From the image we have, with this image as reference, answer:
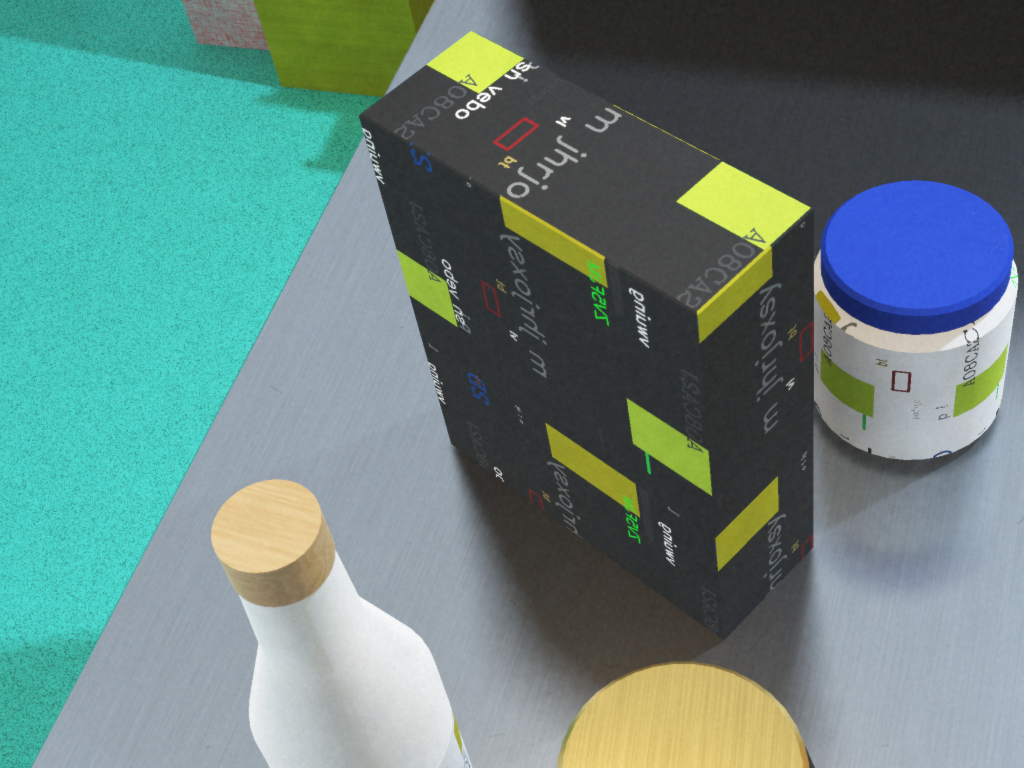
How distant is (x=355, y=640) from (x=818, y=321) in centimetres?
28.4

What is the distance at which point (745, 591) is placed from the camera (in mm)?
640

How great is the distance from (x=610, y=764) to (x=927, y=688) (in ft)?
0.594

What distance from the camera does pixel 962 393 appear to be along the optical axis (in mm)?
655

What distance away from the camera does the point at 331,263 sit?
0.819 m

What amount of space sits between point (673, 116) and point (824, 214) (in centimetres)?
10.9

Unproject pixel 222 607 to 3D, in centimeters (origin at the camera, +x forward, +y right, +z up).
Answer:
(69.4, -12.5, -9.6)

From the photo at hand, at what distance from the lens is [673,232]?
0.522 m

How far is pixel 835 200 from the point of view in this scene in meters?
0.797

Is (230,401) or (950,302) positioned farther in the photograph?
(230,401)

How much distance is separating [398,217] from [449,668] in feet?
0.611

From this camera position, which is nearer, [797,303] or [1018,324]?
[797,303]

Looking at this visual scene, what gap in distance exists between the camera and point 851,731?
0.617 meters

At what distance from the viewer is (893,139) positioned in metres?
0.819

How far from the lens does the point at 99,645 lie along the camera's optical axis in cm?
69.1

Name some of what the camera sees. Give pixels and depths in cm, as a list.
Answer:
- box [609, 321]: 54.4 cm

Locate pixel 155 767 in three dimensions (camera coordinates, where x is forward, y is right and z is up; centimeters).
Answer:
(64.9, -14.4, -15.5)

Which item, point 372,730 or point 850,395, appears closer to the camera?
point 372,730
